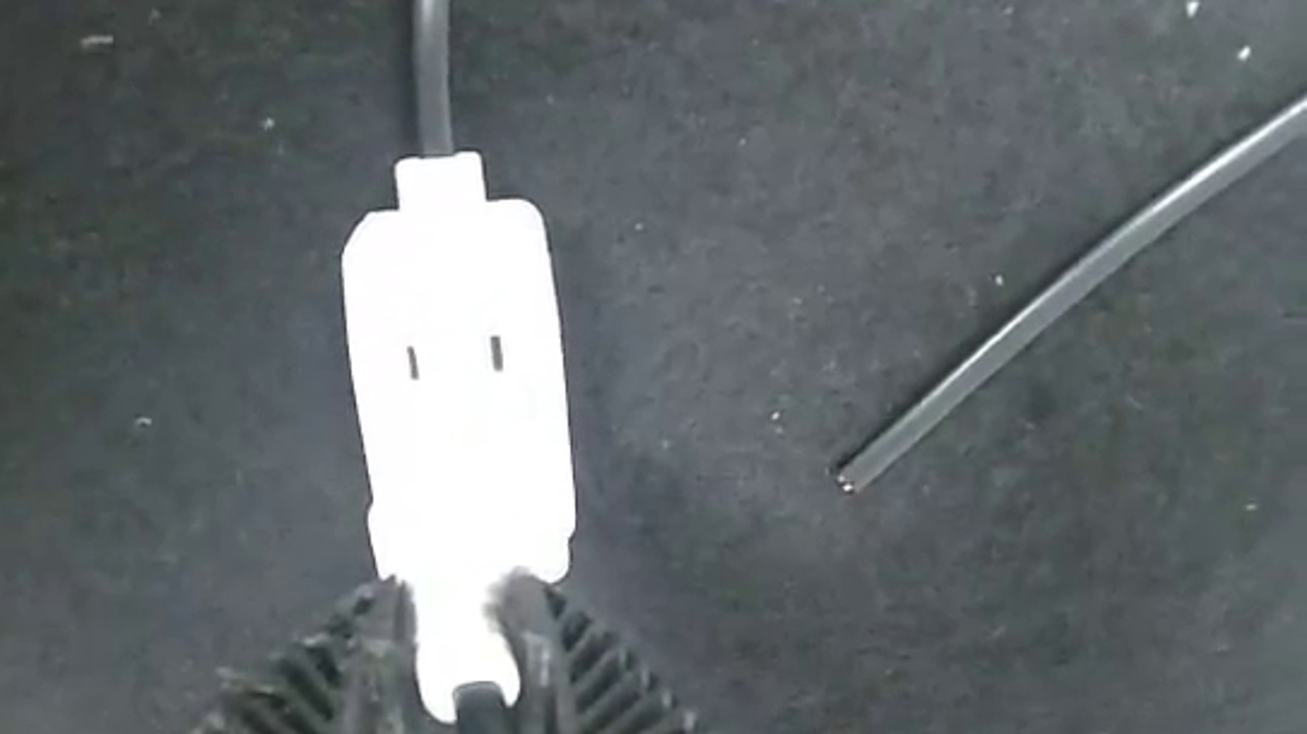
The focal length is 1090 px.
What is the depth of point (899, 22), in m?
0.151
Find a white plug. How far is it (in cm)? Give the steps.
Location: (448, 273)
Edges: (365, 447), (565, 424)
Size in pixels = √((565 - 365)² + (447 - 424)²) = 201 px
True size ≈ 2.7 cm
Depth = focal length · true size / size in pixels = 1090 · 2.7 / 201 = 14.6 cm
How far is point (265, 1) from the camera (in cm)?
14.8
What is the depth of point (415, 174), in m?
0.150
